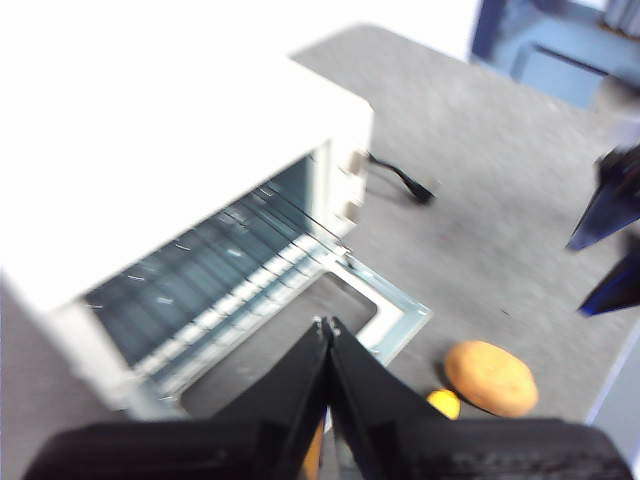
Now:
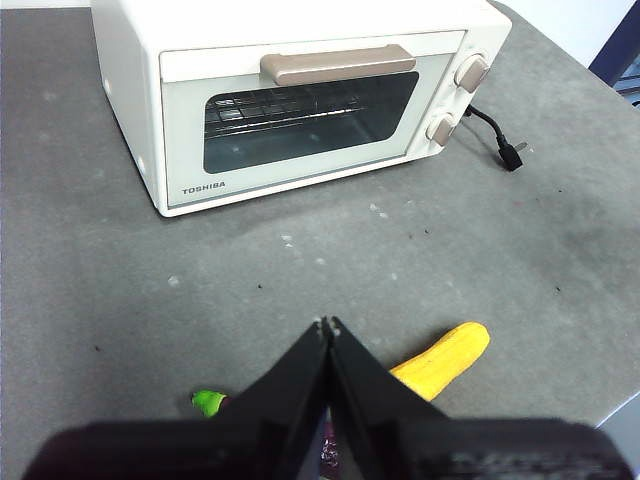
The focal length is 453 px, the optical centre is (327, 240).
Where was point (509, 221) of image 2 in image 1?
[441, 259]
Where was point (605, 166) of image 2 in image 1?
[509, 160]
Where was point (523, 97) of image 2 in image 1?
[415, 118]
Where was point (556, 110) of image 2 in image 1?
[449, 119]
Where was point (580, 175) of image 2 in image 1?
[490, 180]
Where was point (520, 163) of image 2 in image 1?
[432, 196]
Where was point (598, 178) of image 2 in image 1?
[507, 176]
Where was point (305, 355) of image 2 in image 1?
on the gripper
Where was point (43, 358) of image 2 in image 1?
out of view
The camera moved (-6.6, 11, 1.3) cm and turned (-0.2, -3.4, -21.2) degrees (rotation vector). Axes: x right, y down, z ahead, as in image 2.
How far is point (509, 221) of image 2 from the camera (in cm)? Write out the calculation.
In image 1: (441, 259)
Lens distortion: small
Corrected for the turn = (441, 259) rotated by (0.2, 3.4, 21.2) degrees = (455, 303)
Shift in y = 303 - 221 = 82 px
Pixels from centre = 303 - 240 = 63 px
Depth = (focal length · move down - pixels from centre · move ahead) / shift = (453 · 11 - 63 · 1.3) / 82 = (4983 - 81.9) / 82 = 4901.1 / 82 = 59.8 cm
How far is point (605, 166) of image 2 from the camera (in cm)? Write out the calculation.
In image 1: (509, 160)
Lens distortion: small
Corrected for the turn = (509, 160) rotated by (0.2, 3.4, 21.2) degrees = (558, 234)
Shift in y = 234 - 166 = 68 px
Pixels from centre = 234 - 240 = -6 px
Depth = (focal length · move down - pixels from centre · move ahead) / shift = (453 · 11 - (-6) · 1.3) / 68 = (4983 - (-7.8)) / 68 = 4990.8 / 68 = 73.4 cm
